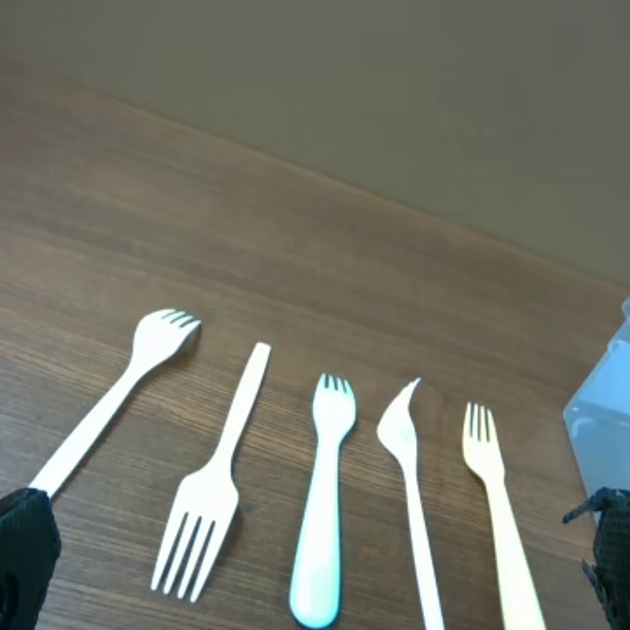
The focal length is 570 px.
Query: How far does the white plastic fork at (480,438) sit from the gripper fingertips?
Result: approx. 28.4 centimetres
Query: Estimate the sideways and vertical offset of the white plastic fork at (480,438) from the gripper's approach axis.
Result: 9.6 centimetres to the right, 15.5 centimetres down
